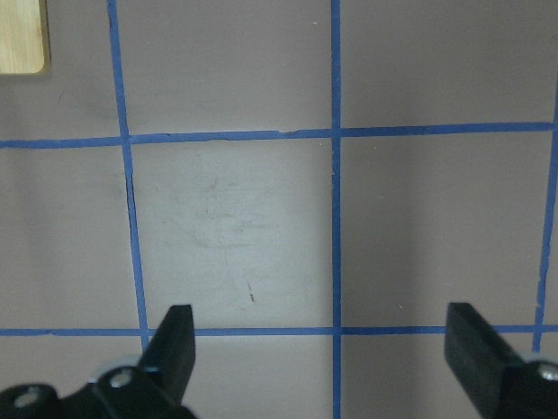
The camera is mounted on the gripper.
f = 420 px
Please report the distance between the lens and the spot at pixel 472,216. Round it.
Approximately 47 cm.
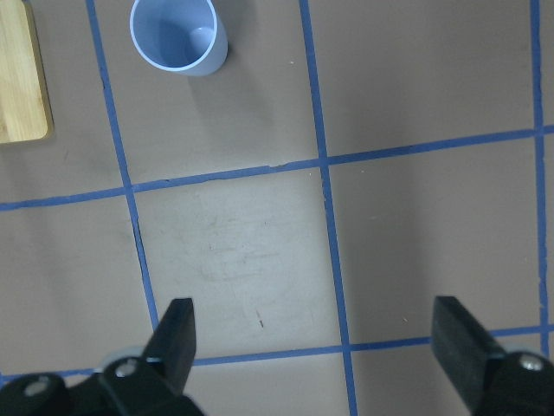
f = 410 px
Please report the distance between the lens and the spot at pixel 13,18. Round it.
Approximately 46 cm.
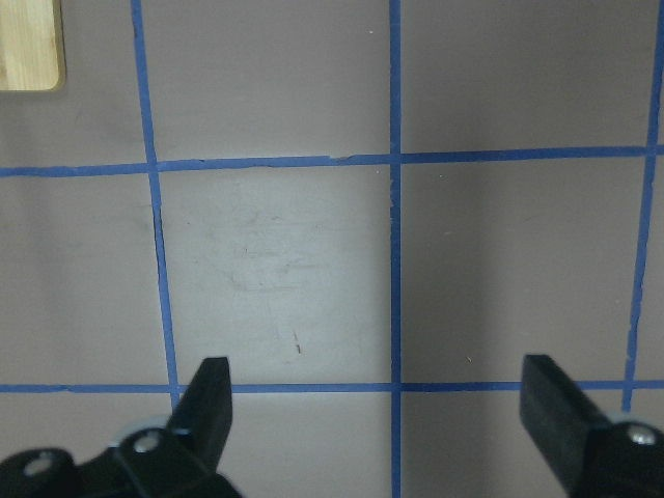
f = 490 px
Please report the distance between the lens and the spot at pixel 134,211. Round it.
Approximately 48 cm.
